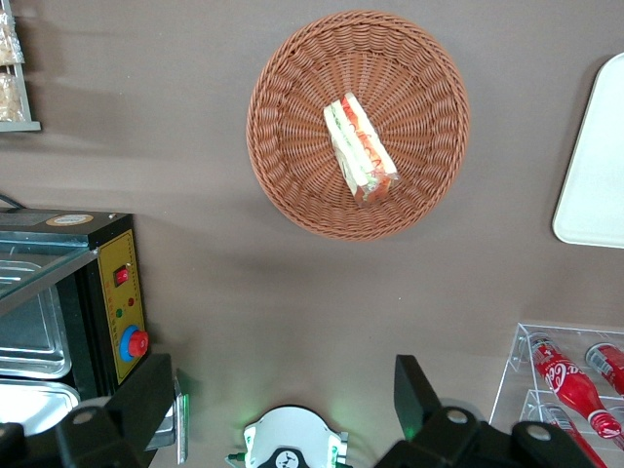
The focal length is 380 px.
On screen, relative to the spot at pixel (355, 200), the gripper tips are lower.
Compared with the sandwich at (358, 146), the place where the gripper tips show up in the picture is lower.
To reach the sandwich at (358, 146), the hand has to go right.
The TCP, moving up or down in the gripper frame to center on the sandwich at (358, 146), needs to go 11.4 centimetres up.
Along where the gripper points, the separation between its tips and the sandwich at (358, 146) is 31.9 centimetres.
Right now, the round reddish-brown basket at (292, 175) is 42.9 centimetres from the gripper tips.
